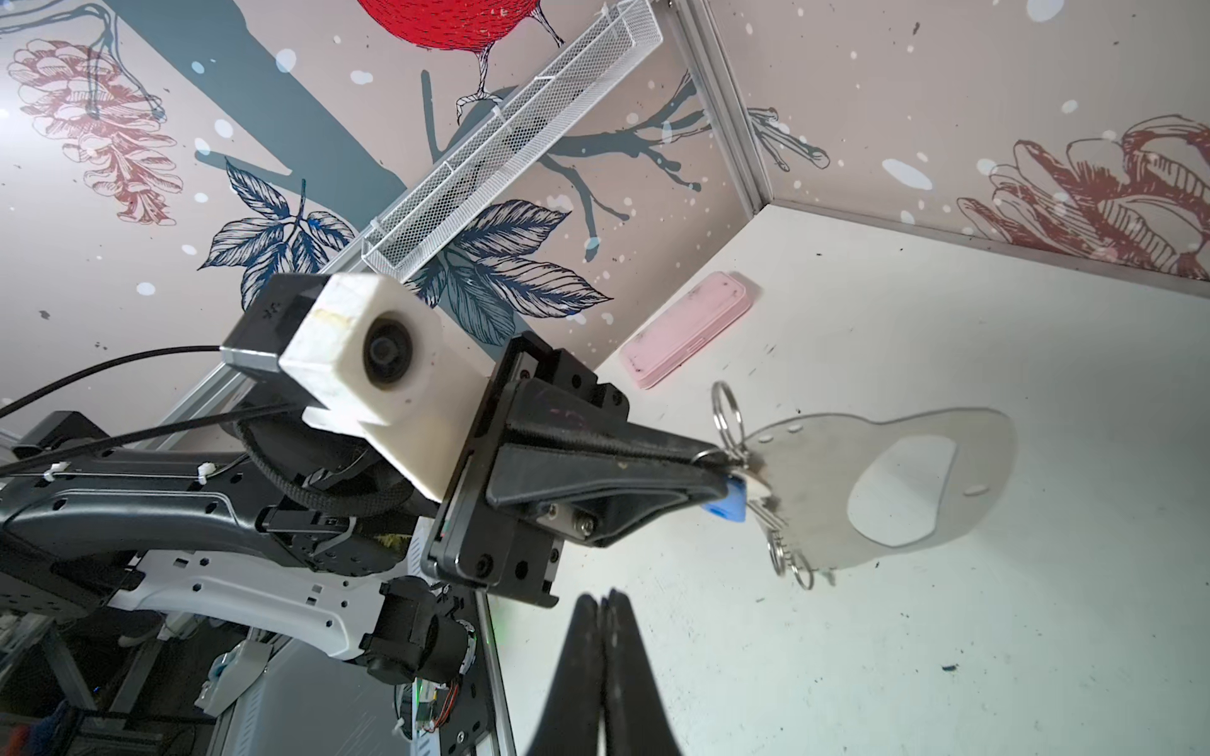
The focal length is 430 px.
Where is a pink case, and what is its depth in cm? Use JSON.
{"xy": [716, 300], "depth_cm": 62.4}
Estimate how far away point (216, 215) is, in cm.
52.0
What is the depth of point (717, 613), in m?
0.405
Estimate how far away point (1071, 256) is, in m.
0.431
